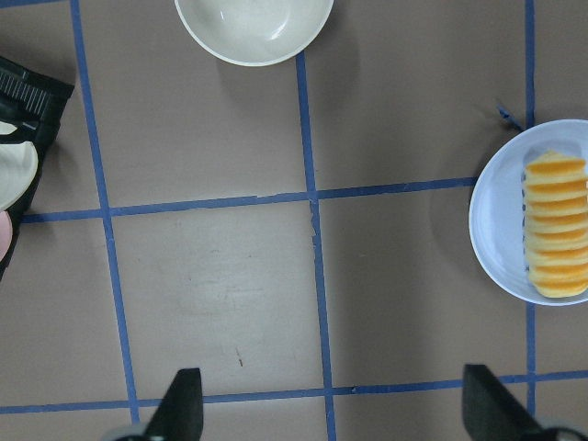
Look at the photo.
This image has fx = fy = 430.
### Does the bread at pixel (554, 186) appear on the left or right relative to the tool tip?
Right, as far as I can tell.

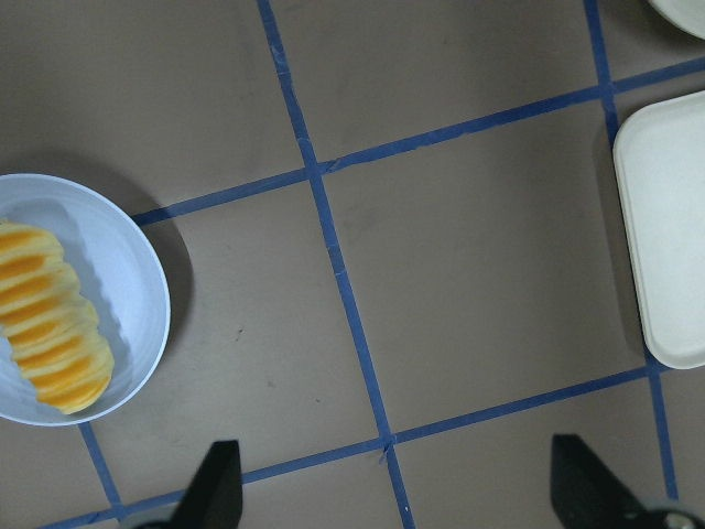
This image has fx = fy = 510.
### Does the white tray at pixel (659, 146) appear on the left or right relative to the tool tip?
Right, as far as I can tell.

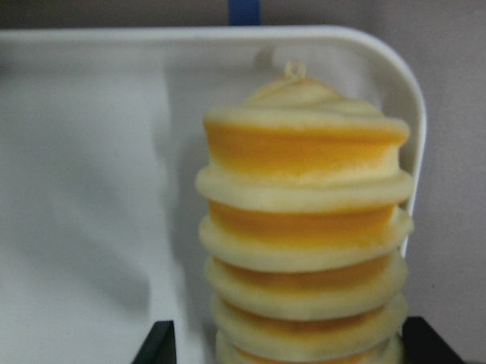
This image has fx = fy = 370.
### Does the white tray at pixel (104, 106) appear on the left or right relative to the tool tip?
Left, as far as I can tell.

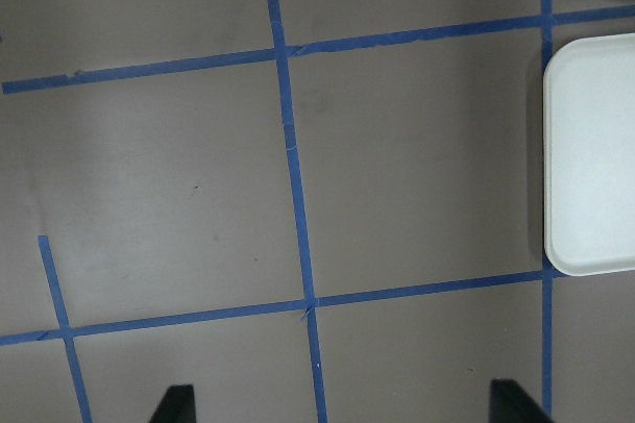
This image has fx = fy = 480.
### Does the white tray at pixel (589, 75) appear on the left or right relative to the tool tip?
Right, as far as I can tell.

